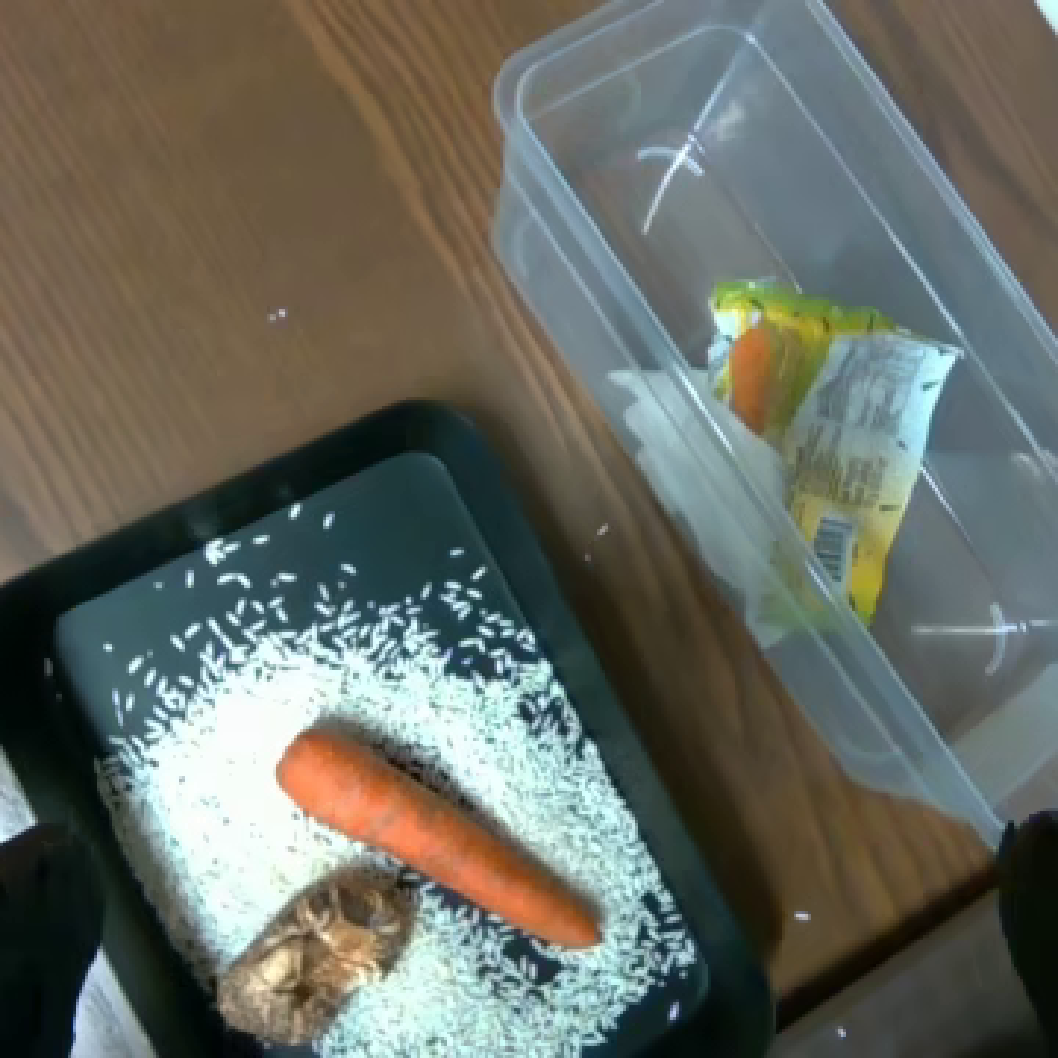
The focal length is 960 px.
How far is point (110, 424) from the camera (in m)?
0.363
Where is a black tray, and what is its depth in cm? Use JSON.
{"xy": [54, 721], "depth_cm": 33.6}
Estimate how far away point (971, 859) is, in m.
0.412
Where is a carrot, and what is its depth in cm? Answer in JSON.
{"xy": [342, 780], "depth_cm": 33.2}
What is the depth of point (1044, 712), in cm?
38.6
